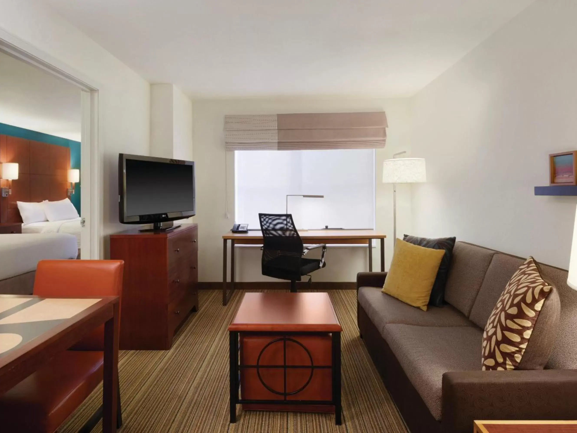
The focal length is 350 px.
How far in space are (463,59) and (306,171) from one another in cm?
214

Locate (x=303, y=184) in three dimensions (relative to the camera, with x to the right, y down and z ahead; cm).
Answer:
(20, -42, 449)

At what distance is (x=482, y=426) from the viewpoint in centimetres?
103

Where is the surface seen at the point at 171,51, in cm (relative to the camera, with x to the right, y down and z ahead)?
(-96, -136, 289)

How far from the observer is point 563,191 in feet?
5.83

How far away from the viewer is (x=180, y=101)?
3.97 m

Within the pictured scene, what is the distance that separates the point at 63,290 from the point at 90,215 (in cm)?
112

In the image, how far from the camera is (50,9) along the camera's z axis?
7.41ft

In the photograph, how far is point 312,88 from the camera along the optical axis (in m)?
3.90

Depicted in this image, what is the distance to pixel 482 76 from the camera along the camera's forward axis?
2.64 metres

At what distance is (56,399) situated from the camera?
1.28m

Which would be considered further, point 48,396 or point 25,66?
point 25,66

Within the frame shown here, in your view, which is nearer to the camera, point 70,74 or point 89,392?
point 89,392

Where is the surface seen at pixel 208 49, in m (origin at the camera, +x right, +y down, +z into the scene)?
(-0.64, -1.36, 2.85)

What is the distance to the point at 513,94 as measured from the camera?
7.41 ft

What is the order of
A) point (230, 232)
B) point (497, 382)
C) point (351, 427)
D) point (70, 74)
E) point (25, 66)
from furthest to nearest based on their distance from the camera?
1. point (230, 232)
2. point (25, 66)
3. point (70, 74)
4. point (351, 427)
5. point (497, 382)

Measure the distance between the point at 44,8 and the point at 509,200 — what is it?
10.7 ft

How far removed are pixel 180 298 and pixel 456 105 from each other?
118 inches

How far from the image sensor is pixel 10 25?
1951 mm

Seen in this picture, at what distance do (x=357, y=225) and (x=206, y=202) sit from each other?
6.41 ft

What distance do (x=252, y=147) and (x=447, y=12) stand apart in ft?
8.57

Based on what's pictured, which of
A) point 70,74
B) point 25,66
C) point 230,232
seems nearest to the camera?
point 70,74

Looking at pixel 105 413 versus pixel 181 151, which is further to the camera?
pixel 181 151
